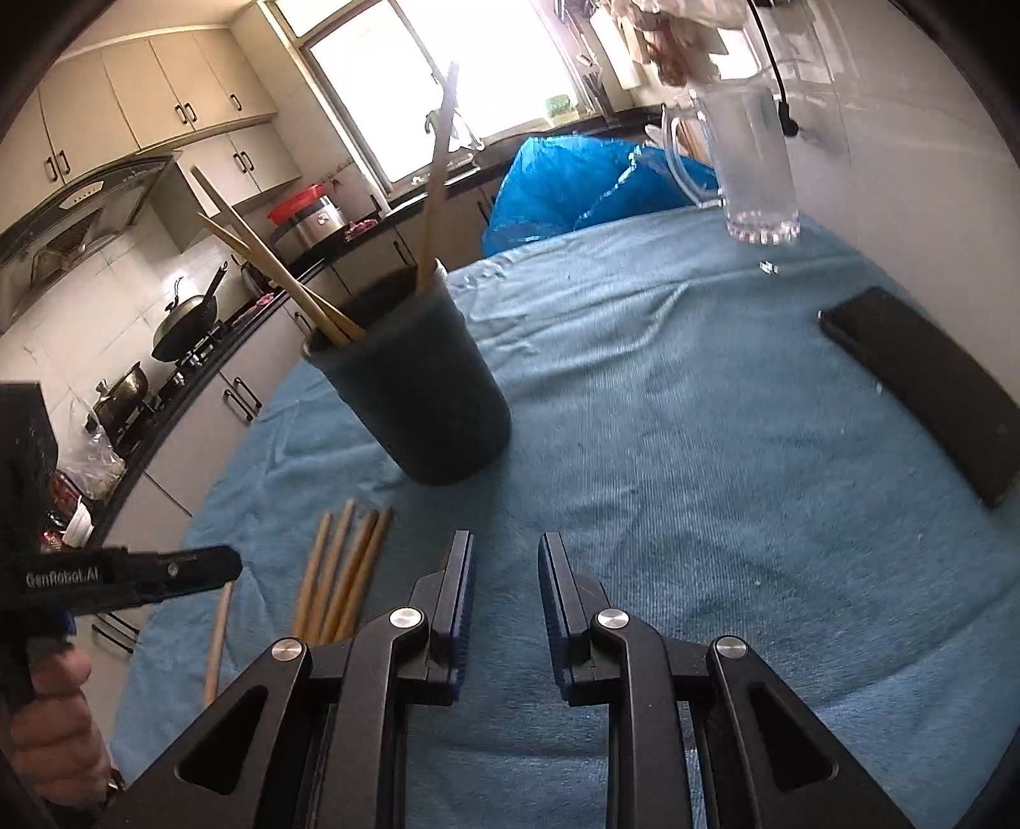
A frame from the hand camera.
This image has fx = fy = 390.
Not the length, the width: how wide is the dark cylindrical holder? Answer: 0.069 metres
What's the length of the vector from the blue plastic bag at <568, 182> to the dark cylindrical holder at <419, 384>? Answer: 0.636 metres
